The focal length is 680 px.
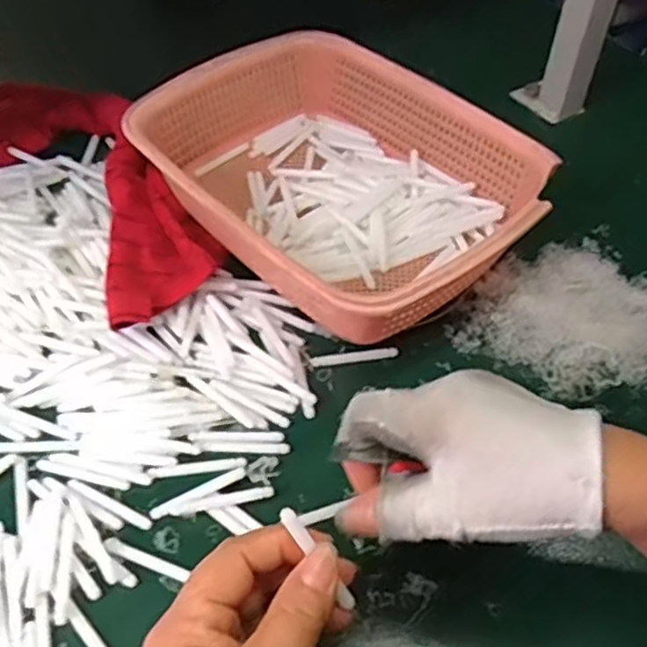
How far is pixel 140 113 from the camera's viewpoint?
0.523 m

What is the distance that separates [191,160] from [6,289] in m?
0.186

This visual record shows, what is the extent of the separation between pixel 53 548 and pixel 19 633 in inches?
1.77

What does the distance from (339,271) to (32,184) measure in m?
0.279

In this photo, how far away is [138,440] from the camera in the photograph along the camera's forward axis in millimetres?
421

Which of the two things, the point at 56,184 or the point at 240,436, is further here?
the point at 56,184

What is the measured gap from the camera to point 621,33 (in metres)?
1.656

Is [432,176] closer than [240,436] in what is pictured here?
No

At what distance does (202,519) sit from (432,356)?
18.5 cm

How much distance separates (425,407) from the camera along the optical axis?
306mm

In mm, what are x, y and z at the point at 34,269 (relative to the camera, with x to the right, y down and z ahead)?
(-208, -39, 493)

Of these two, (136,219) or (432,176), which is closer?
(136,219)

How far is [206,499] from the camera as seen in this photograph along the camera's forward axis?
39.9 cm

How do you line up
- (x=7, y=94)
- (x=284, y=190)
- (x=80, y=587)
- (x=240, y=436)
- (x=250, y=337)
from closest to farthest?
(x=80, y=587), (x=240, y=436), (x=250, y=337), (x=284, y=190), (x=7, y=94)

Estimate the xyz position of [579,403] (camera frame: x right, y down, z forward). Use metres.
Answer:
(0.167, 0.052, 0.445)

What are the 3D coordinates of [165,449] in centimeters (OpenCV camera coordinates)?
(-9.6, 7.7, 41.8)

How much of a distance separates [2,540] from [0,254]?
21.6 cm

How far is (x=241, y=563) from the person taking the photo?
283 millimetres

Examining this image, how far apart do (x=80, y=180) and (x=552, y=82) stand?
0.428 metres

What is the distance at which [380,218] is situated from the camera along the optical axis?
522mm

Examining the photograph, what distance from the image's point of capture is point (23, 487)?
1.342ft

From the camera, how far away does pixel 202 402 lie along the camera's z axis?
43.9 centimetres

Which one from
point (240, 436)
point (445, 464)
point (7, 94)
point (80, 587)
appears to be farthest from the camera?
point (7, 94)
